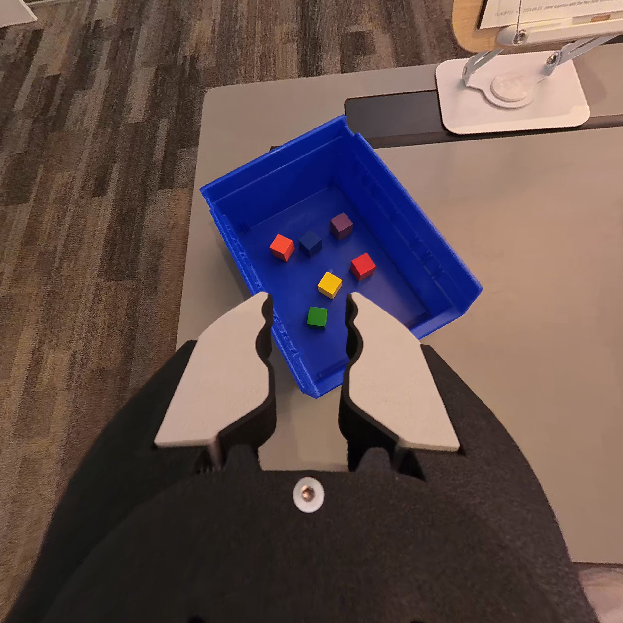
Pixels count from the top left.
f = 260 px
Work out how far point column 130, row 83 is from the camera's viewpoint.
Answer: Close to 63.9 in.
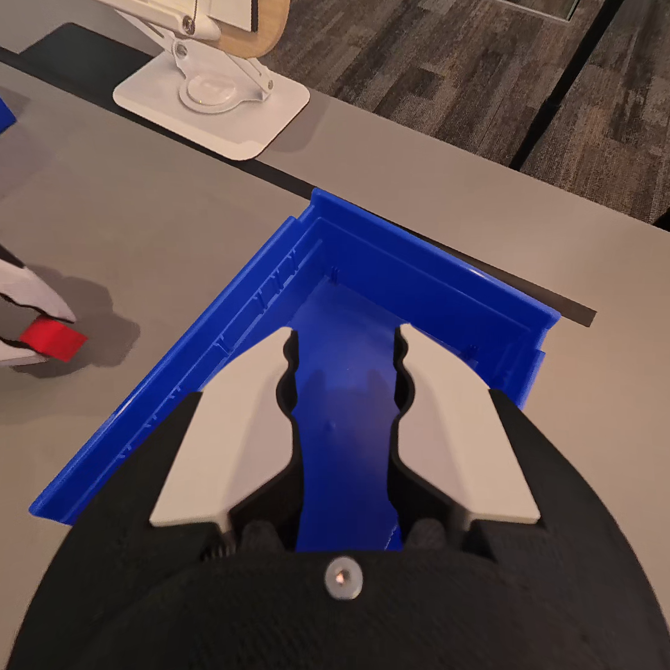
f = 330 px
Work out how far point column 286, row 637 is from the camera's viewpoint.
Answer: Close to 1.7 in.
